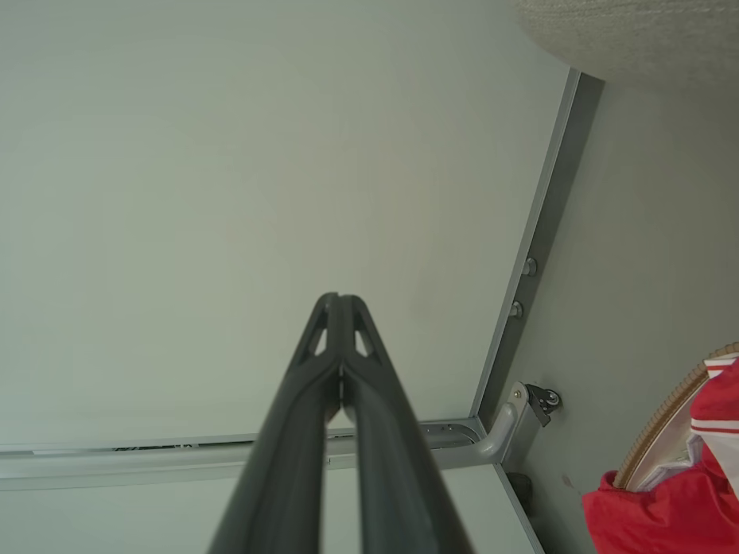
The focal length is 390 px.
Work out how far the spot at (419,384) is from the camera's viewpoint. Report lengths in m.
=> 0.890
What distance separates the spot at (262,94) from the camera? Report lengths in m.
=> 0.542
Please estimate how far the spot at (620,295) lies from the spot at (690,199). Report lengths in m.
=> 0.170
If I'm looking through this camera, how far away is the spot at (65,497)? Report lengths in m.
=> 0.666
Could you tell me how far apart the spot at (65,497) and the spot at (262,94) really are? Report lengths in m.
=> 0.811
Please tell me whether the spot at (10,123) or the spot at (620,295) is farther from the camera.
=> spot at (620,295)
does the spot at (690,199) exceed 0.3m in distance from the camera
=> yep
